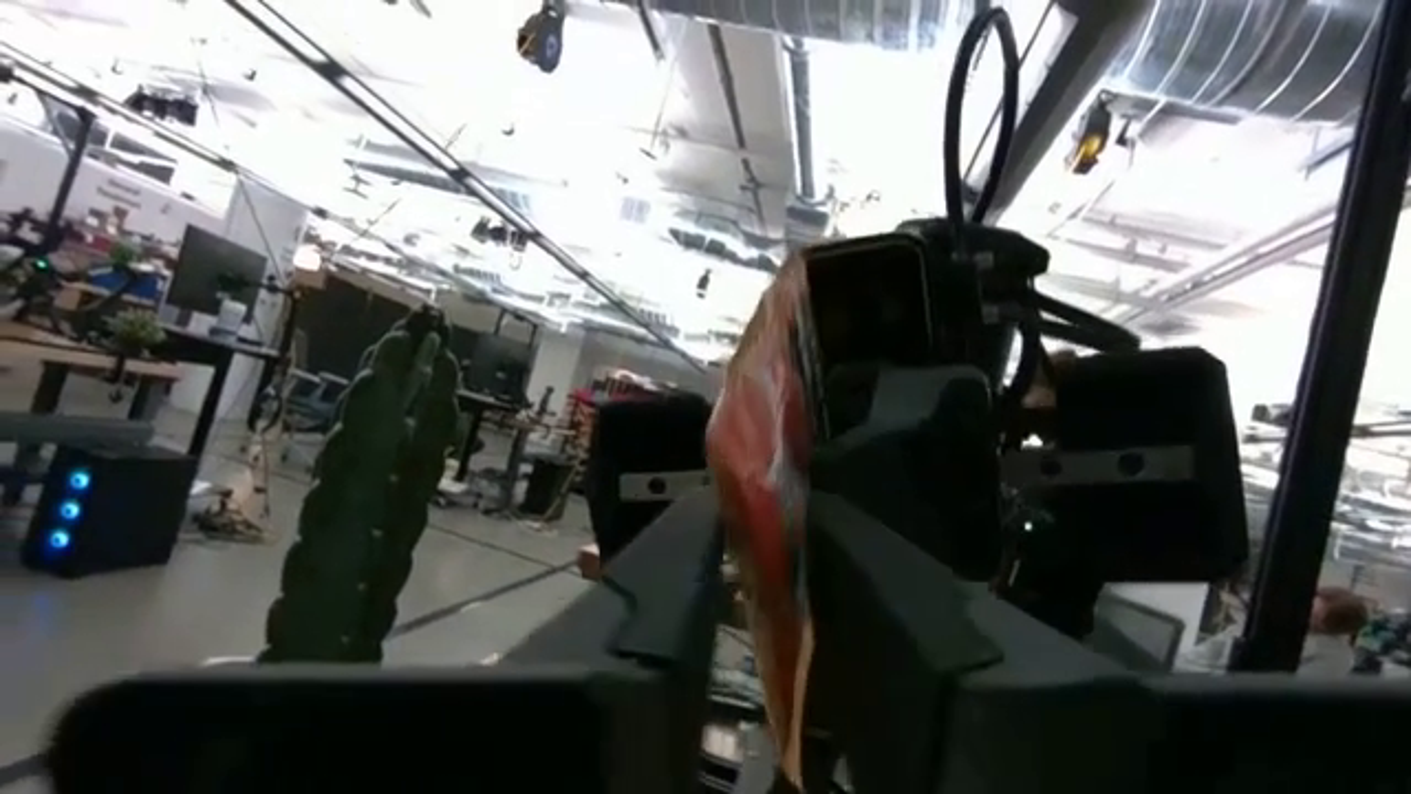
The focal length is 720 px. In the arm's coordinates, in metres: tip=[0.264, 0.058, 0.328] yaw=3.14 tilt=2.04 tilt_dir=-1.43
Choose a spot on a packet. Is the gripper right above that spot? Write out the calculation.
Packet: at (772, 444)
Where the gripper would land: (776, 527)
Offset right in the image: about -0.004 m
Offset up in the image: about -0.013 m (measured in the arm's xy plane; from this camera angle, the point appears above the landing spot)
Image right, in the arm's axes = (cos(yaw), sin(yaw)) = (cos(3.14), sin(3.14)) = (-1.000, 0.002)
Image up, in the arm's axes = (-sin(yaw), cos(yaw)) = (-0.002, -1.000)
Move = offset right * image right + offset up * image up = -0.004 * (-1.000, 0.002) + (-0.013) * (-0.002, -1.000) = (0.004, 0.013) m
Target = tip + move = (0.264, 0.058) + (0.004, 0.013) = (0.268, 0.071) m
Distance to move = sqrt(0.004^2 + 0.013^2) = 0.014 m
Lined up (within 0.02 m)? 0.014 < 0.02, so yes
